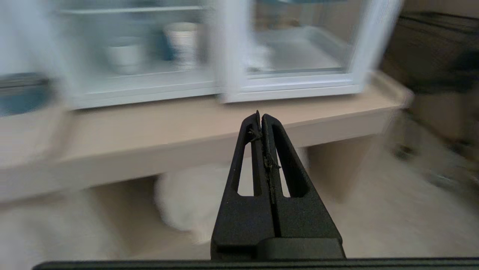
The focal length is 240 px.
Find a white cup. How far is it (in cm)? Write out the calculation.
Position in the image: (125, 50)
Opposite edges: (126, 36), (126, 74)
Size in pixels = 74 − 36 = 38 px
Actual size ≈ 9.2 cm
Depth = focal length × actual size / size in pixels = 240 × 9.2 / 38 = 58.1 cm
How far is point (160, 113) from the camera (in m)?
0.57
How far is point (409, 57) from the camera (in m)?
1.63
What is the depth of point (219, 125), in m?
0.55
